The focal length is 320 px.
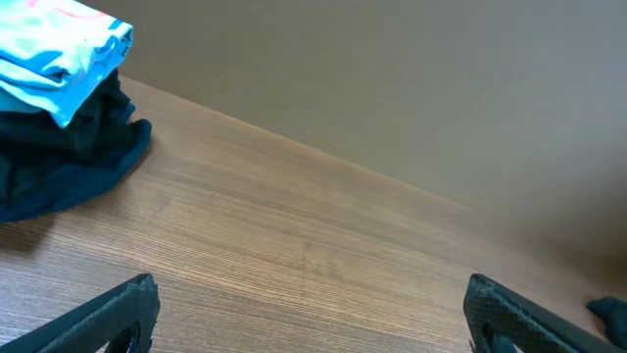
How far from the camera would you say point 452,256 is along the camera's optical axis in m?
0.506

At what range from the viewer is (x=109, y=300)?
0.074 meters

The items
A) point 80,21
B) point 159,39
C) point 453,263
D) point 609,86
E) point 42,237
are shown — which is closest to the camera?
point 42,237

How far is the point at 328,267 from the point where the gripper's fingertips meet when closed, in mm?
283

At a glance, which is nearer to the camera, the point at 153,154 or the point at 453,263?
the point at 153,154

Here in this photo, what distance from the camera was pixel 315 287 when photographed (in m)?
0.335

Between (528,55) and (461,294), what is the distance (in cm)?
42.9

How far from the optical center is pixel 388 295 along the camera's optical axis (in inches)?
14.60

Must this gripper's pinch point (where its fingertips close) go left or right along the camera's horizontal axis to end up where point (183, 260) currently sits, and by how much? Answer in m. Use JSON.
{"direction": "left", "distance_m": 0.121}

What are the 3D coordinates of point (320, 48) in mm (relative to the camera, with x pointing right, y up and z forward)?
(12, 220, 544)

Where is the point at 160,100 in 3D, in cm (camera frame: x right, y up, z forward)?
(-26.2, 13.0, 53.8)

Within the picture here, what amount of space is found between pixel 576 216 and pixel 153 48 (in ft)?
3.195

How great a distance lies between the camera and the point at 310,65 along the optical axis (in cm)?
55.9

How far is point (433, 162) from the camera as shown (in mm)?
664

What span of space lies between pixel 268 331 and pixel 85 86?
27.2cm

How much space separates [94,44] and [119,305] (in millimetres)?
316

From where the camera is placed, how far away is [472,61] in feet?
1.827

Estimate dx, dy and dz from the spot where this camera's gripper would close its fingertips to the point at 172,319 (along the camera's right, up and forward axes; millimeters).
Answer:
(-110, -78, 152)

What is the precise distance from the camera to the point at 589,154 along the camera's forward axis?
65.8 cm

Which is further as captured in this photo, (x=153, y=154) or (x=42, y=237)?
(x=153, y=154)

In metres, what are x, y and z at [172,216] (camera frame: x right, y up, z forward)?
(-0.150, -0.042, 0.336)

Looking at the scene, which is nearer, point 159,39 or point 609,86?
point 159,39

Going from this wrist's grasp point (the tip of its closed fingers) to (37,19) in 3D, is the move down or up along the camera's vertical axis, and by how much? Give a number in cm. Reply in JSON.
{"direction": "up", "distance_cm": 17.7}

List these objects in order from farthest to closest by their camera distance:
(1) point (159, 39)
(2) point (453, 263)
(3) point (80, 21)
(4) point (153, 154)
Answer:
(1) point (159, 39), (2) point (453, 263), (4) point (153, 154), (3) point (80, 21)

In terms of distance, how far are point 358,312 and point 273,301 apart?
0.093 meters

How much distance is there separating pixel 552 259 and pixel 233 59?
0.760 metres

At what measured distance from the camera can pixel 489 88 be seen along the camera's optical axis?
0.583 meters
